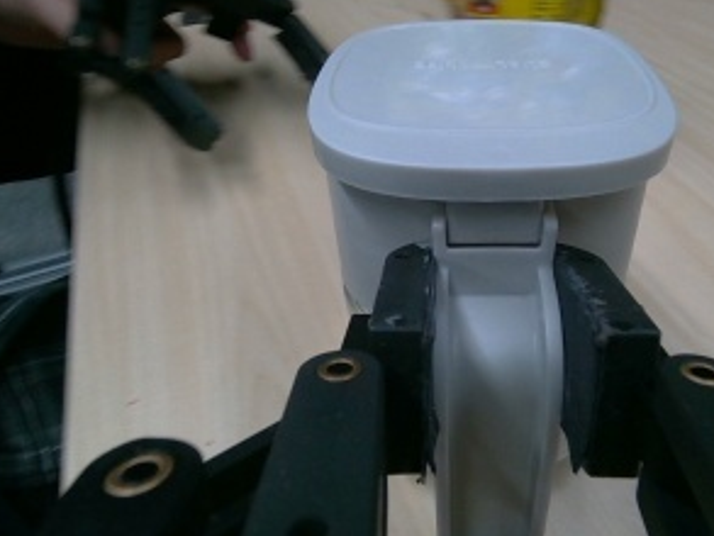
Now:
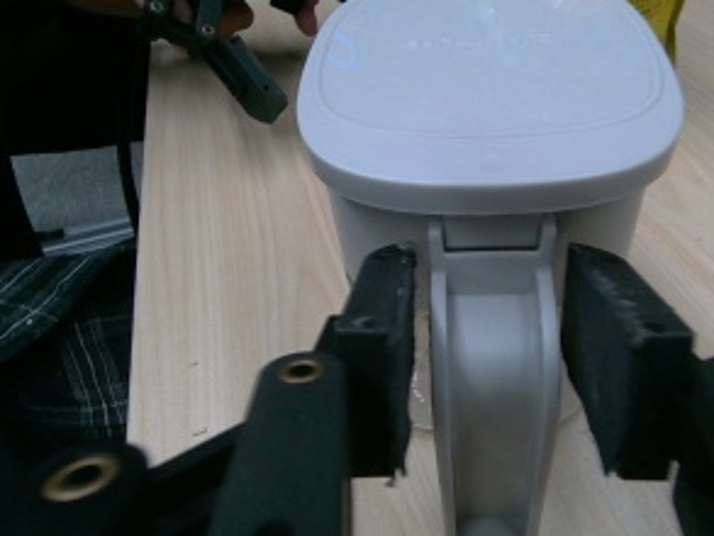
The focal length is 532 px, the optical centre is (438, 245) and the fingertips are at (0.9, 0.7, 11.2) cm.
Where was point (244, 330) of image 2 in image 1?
[184, 364]
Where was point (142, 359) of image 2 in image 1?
[79, 399]
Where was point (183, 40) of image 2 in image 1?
[114, 71]
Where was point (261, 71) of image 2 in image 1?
[196, 101]
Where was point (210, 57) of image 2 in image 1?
[143, 87]
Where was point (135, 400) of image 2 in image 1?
[72, 443]
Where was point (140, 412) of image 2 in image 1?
[78, 455]
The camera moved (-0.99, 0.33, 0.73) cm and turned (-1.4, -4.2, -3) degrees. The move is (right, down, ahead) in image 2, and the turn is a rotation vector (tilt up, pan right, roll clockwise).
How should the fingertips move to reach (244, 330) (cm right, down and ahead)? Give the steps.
Same point in image 1: (184, 364)
Lens distortion: small
Without the rotation = (184, 364) rotated by (1.4, 4.2, 3) degrees = (226, 335)
Shift in x = 226 − 244 = -18 px
Pixels from centre = 226 − 438 = -212 px
Depth = (focal length × move right − pixels from centre × move ahead) ÷ shift = (532 × (-0.99) − (-212) × 0.73) ÷ (-18) = (-526.68 − (-154.76)) ÷ (-18) = -371.92 ÷ (-18) = 20.7 cm
Right of the camera = (x − centre x) × depth ÷ focal length = (244 − 438) × 20.7 ÷ 532 = -7.5 cm
Down from the camera = (y − centre y) × depth ÷ focal length = (330 − 245) × 20.7 ÷ 532 = 3.3 cm
From the fingertips = (right, down, depth) − fingertips = (-7.5, 3.3, 20.7) − (0.9, 0.7, 11.2) = (-8.4, 2.6, 9.5) cm
Is that point where the fingertips would close? no
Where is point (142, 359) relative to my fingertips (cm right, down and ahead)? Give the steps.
Same point in image 1: (79, 399)
Lens distortion: small, but there's too little parallax to triangulate reliably
Estimated depth ≈ 19.7 cm
Right of the camera = (x − centre x) × depth ÷ focal length = (142 − 438) × 19.7 ÷ 532 = -11.0 cm
Down from the camera = (y − centre y) × depth ÷ focal length = (359 − 245) × 19.7 ÷ 532 = 4.2 cm
From the fingertips = (right, down, depth) − fingertips = (-11.0, 4.2, 19.7) − (0.9, 0.7, 11.2) = (-11.9, 3.5, 8.5) cm
Is that point where the fingertips would close? no
